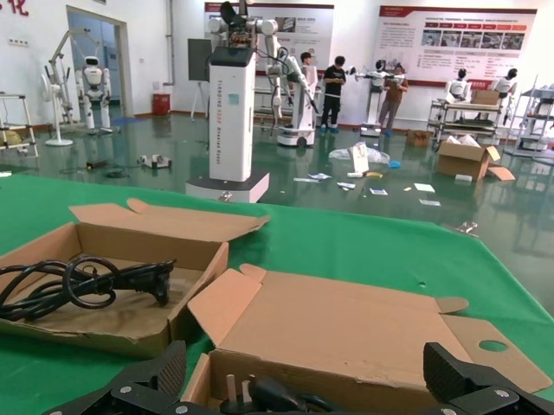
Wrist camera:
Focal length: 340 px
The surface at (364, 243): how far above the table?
0.000 meters
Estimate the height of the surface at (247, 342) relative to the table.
0.050 meters
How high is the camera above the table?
0.276 meters
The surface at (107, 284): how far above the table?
0.040 meters
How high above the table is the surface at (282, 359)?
0.053 meters
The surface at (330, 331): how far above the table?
0.037 meters
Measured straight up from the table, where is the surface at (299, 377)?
0.047 meters
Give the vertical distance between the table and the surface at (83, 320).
0.000 meters
